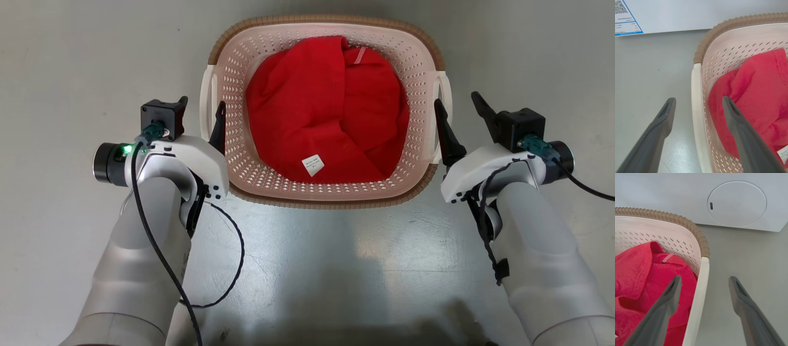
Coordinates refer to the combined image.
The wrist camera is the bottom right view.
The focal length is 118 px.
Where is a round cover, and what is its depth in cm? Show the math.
Location: (736, 204)
Endpoints: (707, 206), (766, 201)
Size in the image = √((766 − 707)² + (206 − 201)²) = 59 px
Actual size ≈ 11.1 cm
Distance = focal length × actual size / size in the image = 118 × 11.1 / 59 = 22.2 cm
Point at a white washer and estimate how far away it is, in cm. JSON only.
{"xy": [669, 192], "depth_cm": 22.9}
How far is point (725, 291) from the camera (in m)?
0.272
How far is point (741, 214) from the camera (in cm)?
25.4
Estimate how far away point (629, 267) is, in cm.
21.9
